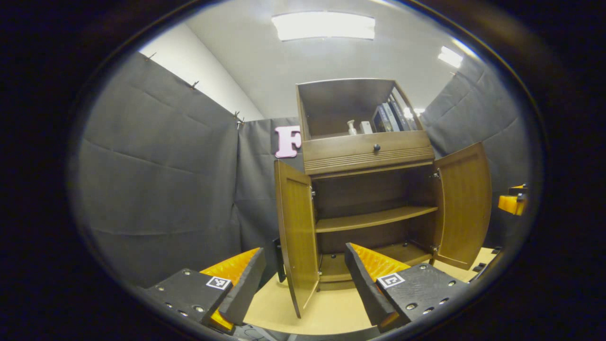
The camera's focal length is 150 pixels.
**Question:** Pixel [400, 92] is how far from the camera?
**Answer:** approximately 64.7 centimeters

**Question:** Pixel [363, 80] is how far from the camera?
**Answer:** approximately 67.0 centimeters

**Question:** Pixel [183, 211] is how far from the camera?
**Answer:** approximately 65.4 centimeters

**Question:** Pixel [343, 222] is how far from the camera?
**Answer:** approximately 63.5 centimeters

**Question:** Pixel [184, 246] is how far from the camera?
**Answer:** approximately 56.1 centimeters

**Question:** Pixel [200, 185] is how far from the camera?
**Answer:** approximately 83.3 centimeters

